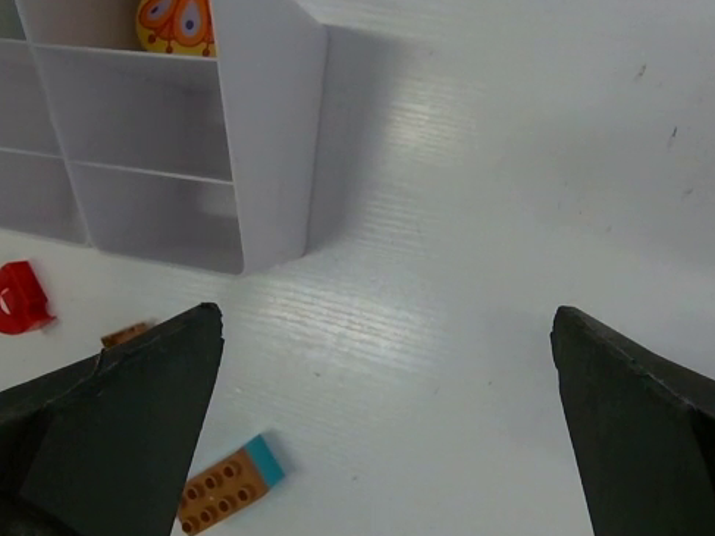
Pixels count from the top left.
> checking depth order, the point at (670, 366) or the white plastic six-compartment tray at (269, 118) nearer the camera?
The point at (670, 366).
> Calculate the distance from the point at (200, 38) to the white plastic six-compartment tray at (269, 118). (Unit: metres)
Approx. 0.054 m.
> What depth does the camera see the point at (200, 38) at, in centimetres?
Approx. 28.6 cm.
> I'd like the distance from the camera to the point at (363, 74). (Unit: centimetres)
Approx. 32.9 cm.
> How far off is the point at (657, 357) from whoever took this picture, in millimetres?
Approx. 101 mm.
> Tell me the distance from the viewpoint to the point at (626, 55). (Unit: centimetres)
Approx. 27.9 cm.
